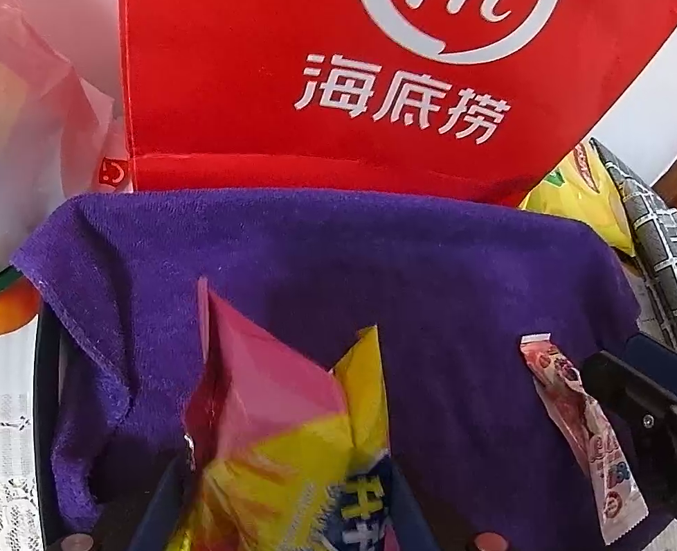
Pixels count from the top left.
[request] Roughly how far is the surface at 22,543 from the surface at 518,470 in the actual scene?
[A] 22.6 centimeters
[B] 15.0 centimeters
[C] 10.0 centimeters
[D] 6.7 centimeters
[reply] A
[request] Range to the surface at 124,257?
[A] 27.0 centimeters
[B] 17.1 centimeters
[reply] B
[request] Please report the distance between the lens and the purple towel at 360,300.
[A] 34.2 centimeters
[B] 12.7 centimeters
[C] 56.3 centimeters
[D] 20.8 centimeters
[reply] D
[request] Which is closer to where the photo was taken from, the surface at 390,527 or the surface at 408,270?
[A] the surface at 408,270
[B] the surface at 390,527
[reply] B
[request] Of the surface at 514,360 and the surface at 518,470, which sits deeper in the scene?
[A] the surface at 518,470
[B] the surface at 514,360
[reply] B
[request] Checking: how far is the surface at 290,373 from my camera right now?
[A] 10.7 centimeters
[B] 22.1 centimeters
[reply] A
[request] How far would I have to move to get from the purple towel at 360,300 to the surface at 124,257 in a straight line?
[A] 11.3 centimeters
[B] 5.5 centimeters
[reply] A
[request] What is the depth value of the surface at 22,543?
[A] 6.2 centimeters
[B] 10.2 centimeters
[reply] B
